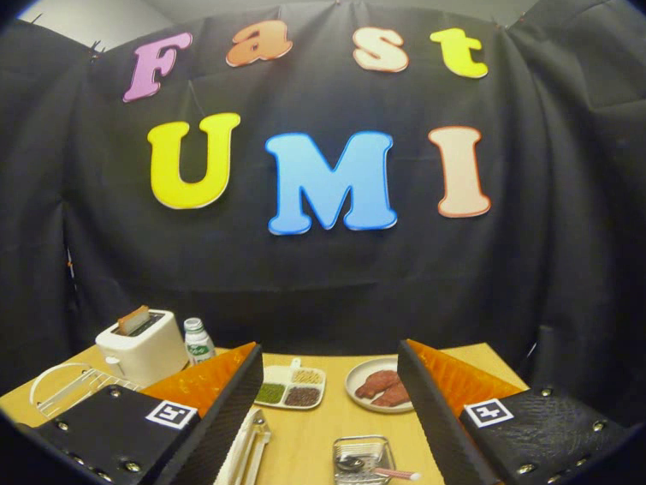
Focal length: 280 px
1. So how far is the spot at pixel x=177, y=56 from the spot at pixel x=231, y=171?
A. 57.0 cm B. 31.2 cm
A
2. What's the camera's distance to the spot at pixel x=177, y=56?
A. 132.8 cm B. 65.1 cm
B
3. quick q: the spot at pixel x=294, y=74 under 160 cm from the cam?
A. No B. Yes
B
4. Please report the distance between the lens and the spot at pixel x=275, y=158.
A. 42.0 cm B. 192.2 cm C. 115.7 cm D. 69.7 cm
D
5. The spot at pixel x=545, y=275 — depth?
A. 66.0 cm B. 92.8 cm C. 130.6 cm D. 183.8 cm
A
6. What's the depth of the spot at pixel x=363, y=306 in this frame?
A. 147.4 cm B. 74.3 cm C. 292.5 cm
B
